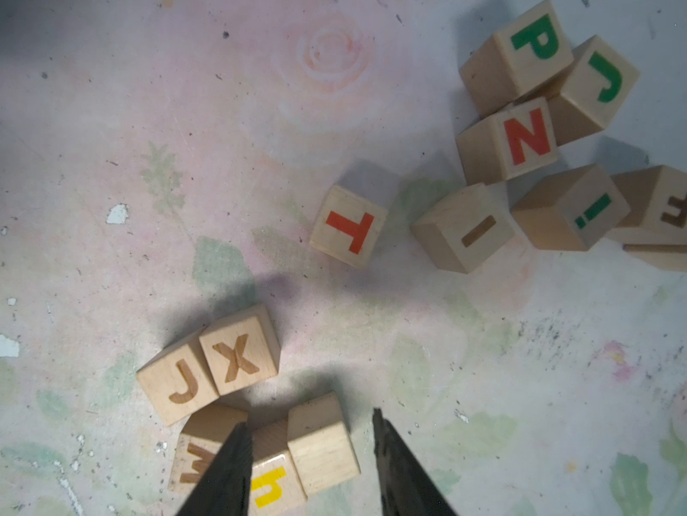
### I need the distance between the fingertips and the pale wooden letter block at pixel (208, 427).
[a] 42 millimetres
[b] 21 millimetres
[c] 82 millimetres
c

